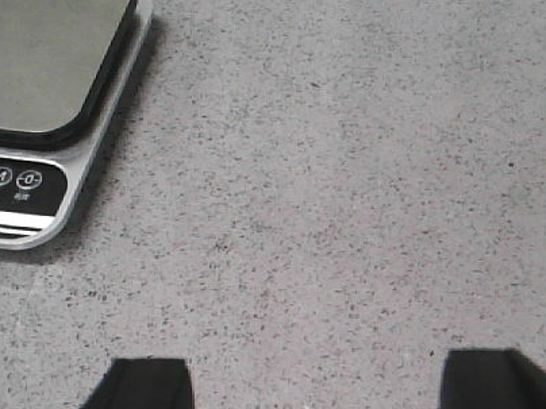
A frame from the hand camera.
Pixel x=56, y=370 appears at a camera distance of 11 inches.
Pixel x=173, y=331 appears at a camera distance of 12 inches.
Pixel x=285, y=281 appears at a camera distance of 13 inches.
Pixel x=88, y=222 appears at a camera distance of 13 inches.
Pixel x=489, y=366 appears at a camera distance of 4 inches.
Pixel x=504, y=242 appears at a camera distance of 13 inches.
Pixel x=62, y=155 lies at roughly 13 inches from the camera.
